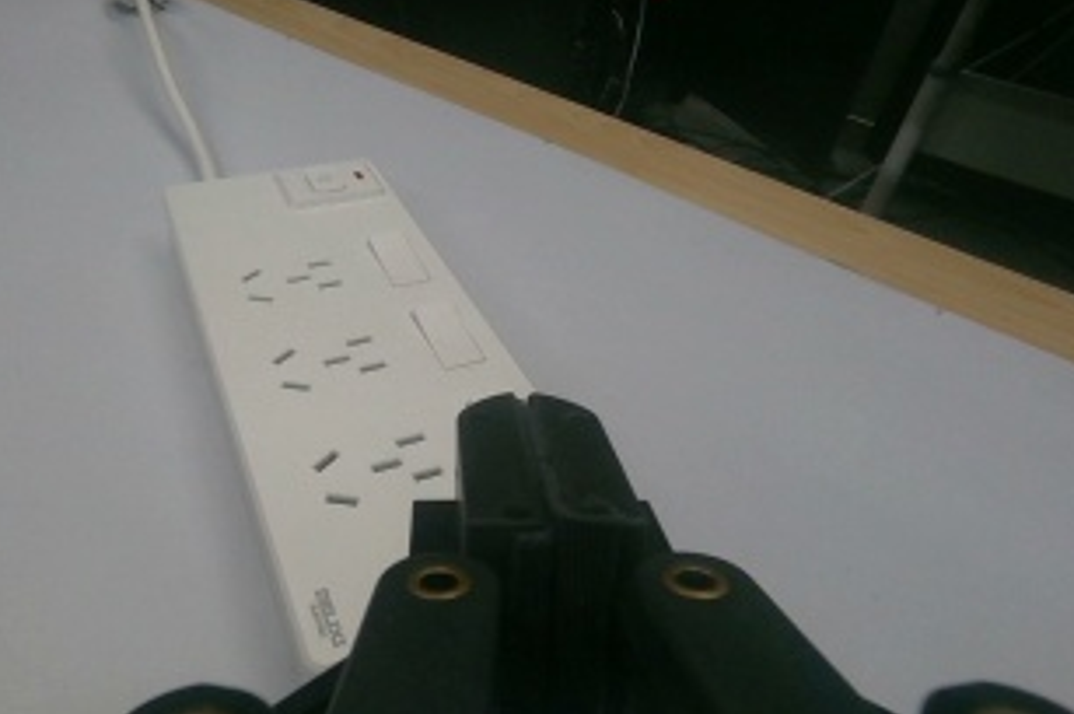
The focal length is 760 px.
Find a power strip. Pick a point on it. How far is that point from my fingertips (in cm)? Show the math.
Where the fingertips would meet: at (500, 453), depth ≈ 11.2 cm
Power strip: at (355, 348), depth ≈ 23.0 cm
Ahead = object depth - fingertip depth = 23.0 - 11.2 = 11.8 cm
Right of the fingertips ≈ -3.4 cm
Down from the fingertips ≈ -2.5 cm
Straight-line distance = sqrt(ahead^2 + right^2 + down^2) = sqrt(11.8^2 + (-3.4)^2 + (-2.5)^2) = 12.5 cm
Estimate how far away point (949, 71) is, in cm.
132.0
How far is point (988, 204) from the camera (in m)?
1.62
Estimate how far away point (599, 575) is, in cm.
7.6
